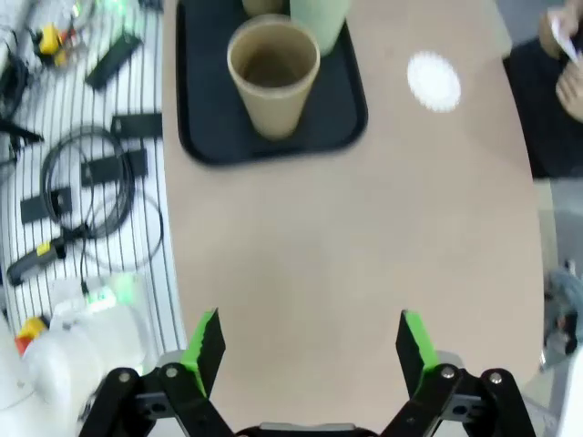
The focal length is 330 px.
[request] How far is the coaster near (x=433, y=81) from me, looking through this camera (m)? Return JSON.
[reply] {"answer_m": 0.452}
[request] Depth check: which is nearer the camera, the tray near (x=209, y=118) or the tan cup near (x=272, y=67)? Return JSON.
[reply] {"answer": "tan cup"}
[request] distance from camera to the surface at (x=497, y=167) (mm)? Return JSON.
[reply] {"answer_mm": 455}
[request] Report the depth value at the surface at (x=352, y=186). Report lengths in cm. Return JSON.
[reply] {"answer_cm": 44.4}
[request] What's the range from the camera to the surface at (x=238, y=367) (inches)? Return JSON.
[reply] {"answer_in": 16.8}
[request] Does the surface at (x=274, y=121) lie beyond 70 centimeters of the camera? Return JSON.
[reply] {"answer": false}
